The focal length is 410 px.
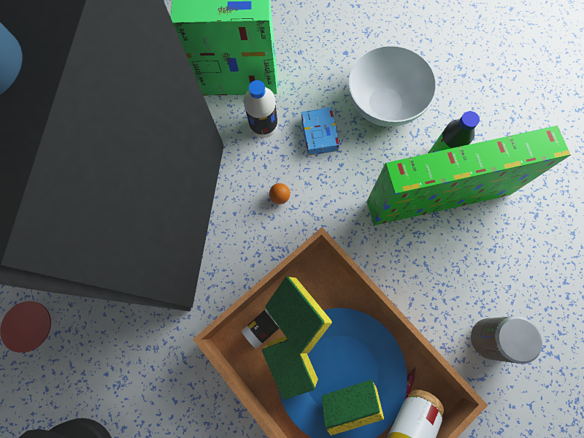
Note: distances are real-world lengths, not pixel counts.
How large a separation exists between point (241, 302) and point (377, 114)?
19.37 inches

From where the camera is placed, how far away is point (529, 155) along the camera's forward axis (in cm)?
65.1

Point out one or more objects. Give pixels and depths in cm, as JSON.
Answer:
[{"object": "bottle", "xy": [260, 109], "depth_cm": 78.6}, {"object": "can", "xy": [506, 339], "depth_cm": 66.2}]

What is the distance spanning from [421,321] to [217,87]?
63.6cm

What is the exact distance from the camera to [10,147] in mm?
314

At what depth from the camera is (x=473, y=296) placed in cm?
78.9

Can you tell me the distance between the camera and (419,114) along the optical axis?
80.7 cm

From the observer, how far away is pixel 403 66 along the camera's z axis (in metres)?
0.883

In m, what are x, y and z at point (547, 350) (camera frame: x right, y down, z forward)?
(0.472, 0.242, 0.760)

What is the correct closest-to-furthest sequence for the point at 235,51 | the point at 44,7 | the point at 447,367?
the point at 44,7
the point at 447,367
the point at 235,51

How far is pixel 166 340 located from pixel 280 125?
0.496 m

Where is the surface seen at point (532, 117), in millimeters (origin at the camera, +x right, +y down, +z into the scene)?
(516, -217, 885)

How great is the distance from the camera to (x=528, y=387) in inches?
29.30

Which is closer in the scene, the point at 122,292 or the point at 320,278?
the point at 122,292

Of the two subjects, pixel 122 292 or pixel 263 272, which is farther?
pixel 263 272

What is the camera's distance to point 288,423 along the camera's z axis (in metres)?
0.735

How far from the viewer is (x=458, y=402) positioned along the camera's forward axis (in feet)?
2.418

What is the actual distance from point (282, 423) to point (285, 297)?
0.234 meters
